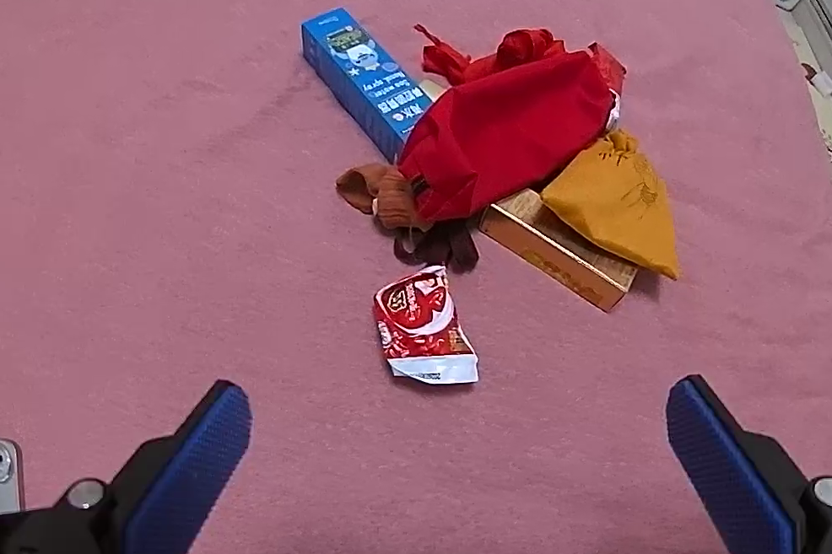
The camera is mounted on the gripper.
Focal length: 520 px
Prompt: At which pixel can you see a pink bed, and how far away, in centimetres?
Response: (119, 54), 42.3 cm

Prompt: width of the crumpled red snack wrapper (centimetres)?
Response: The crumpled red snack wrapper is approximately 5.4 cm in width.

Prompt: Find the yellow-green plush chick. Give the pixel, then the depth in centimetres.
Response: I can't find the yellow-green plush chick in this picture.

